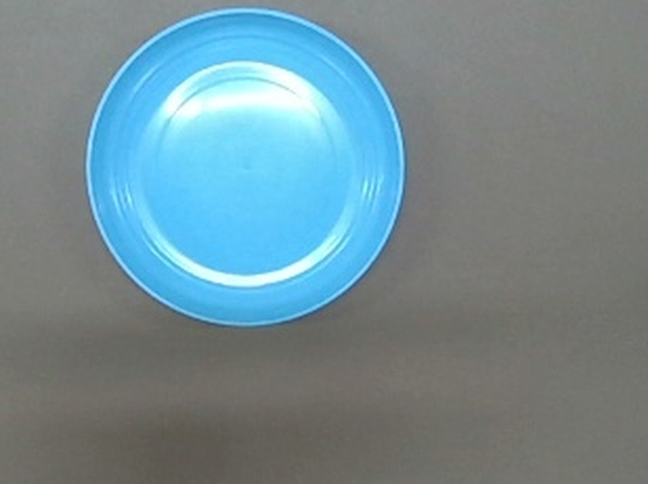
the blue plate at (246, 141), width That'd be about 198 mm.
